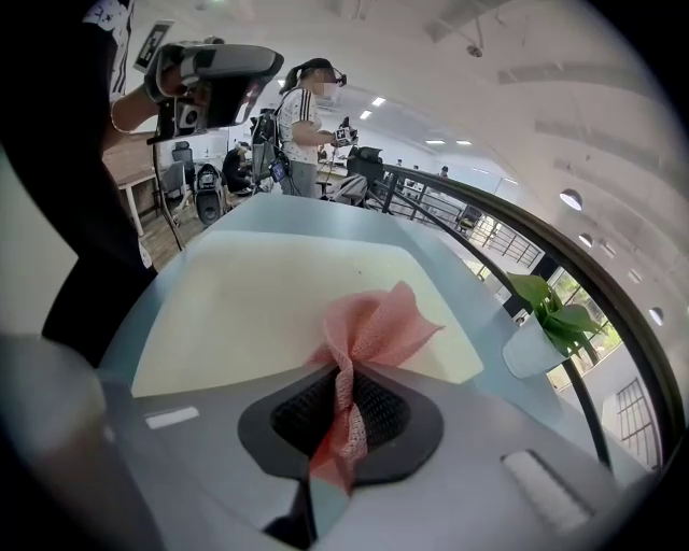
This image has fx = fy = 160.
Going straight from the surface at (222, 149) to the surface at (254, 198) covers 4.690 metres.
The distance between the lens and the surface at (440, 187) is 0.767 metres.
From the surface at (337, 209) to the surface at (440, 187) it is 0.635 metres.
